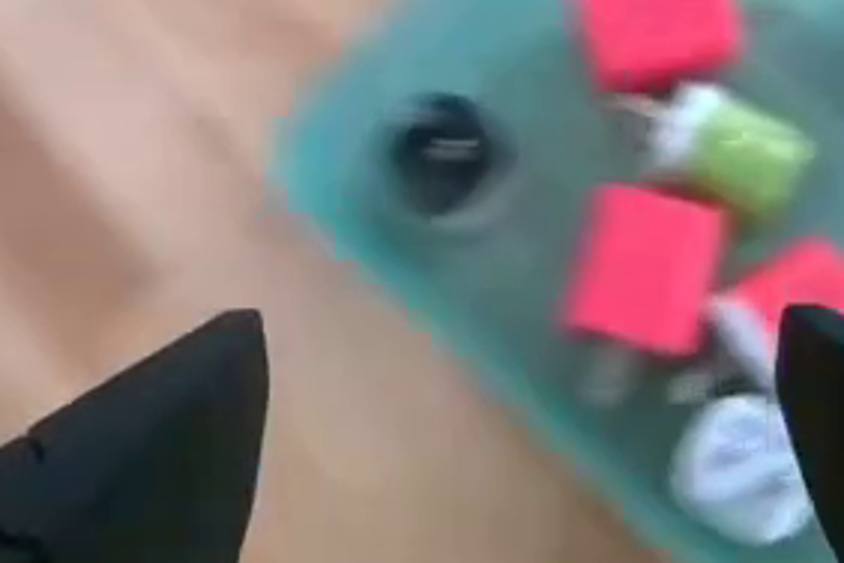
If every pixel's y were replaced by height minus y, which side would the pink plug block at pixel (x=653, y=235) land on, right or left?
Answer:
right
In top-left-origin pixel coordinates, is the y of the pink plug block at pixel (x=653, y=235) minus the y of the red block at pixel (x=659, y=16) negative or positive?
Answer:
positive
